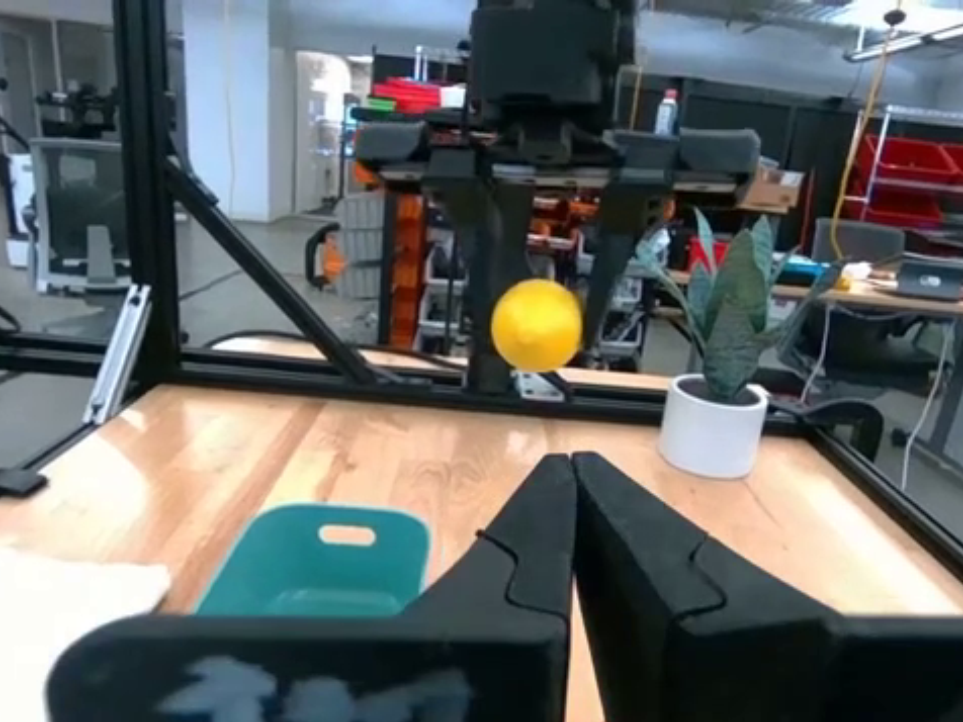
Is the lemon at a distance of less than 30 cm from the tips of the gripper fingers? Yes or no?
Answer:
Yes
